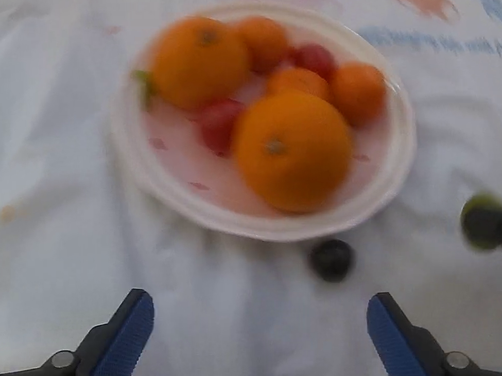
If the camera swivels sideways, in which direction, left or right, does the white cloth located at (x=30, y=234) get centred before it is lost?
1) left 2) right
1
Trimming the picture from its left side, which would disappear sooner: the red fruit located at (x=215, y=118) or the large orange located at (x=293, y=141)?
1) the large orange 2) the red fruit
2
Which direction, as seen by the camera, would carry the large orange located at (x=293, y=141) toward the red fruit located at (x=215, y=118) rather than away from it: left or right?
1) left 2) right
1
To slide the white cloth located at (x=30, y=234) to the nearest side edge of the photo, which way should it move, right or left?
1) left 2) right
1
